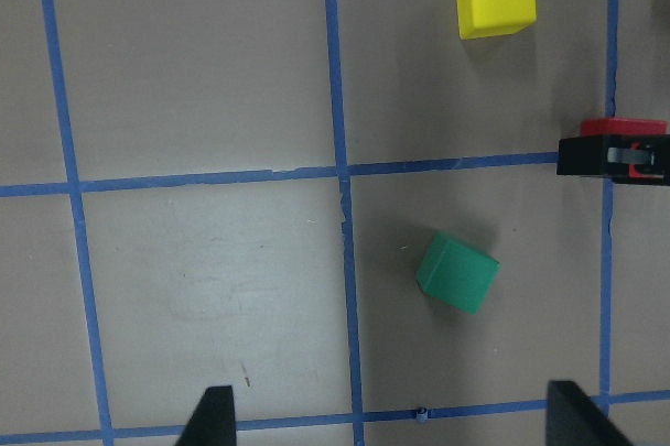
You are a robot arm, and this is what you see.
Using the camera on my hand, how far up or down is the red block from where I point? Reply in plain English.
The TCP, moving up or down in the tool frame to center on the red block, needs to go 9.7 cm up.

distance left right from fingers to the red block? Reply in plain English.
Lining my fingers up with the red block takes a sideways move of 19.3 cm right.

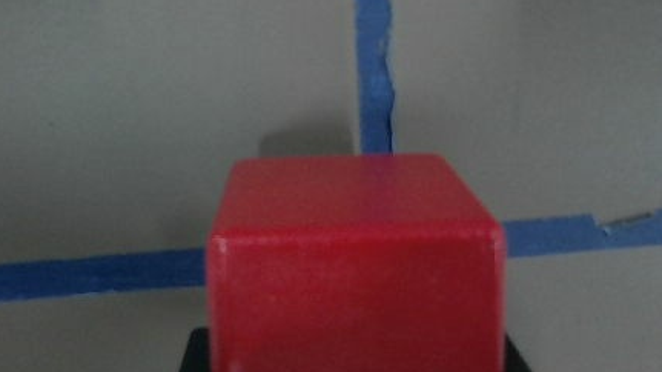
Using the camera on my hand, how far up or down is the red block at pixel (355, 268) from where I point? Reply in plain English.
The TCP, moving up or down in the tool frame to center on the red block at pixel (355, 268), needs to go 3.7 cm up.

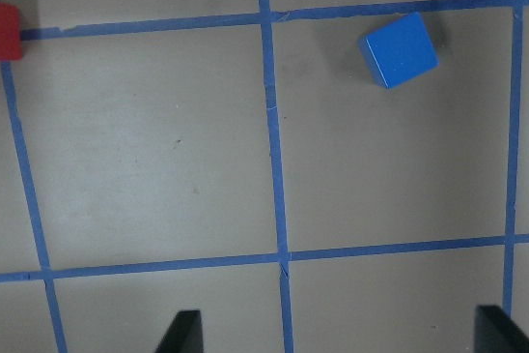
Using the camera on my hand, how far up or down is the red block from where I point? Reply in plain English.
The TCP, moving up or down in the tool frame to center on the red block, needs to go 15.4 cm up.

